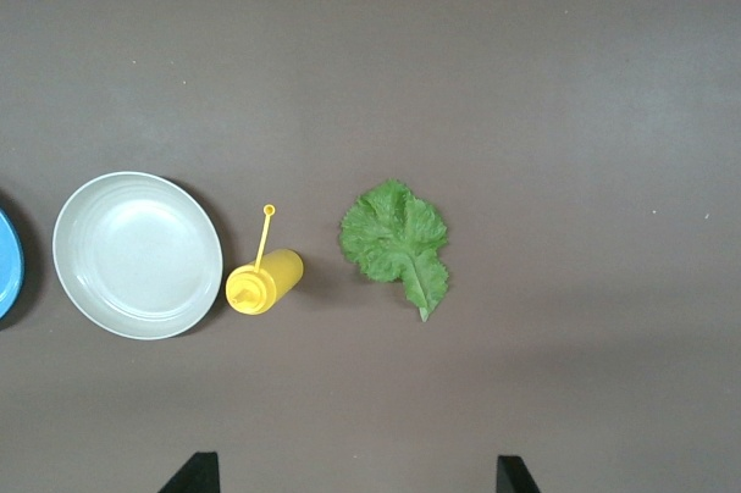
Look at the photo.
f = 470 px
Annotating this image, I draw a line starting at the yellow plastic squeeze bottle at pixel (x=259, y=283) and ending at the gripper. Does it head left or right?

right

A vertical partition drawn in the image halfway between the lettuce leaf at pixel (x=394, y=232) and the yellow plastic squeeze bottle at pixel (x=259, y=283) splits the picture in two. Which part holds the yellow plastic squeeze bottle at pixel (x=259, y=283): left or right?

left

